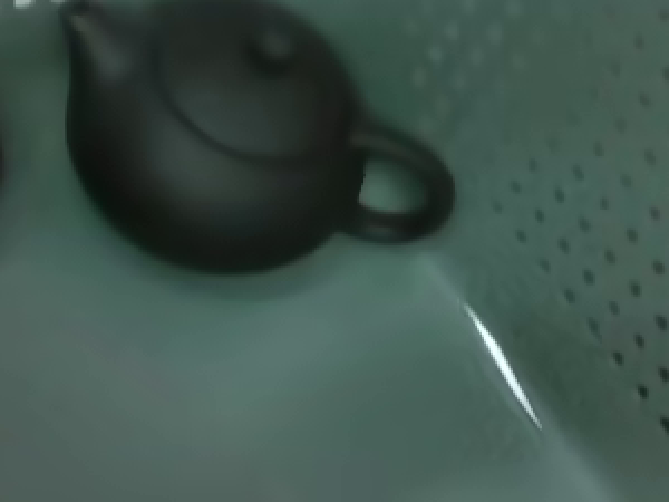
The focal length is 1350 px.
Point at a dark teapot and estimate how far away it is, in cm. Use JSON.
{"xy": [228, 134], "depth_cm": 32.8}
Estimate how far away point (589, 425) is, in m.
0.36
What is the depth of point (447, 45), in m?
0.35
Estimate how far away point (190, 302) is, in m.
0.35
